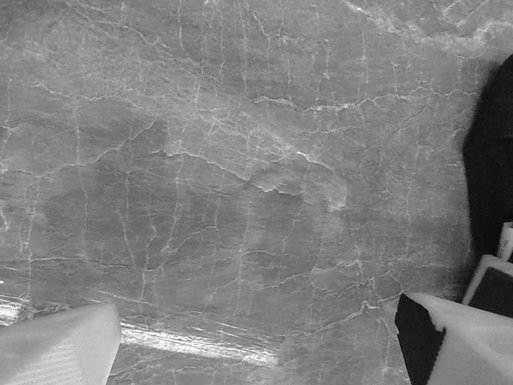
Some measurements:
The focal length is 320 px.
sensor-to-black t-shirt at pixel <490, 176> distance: 20.3 centimeters.
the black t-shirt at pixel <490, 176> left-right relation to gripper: Right.
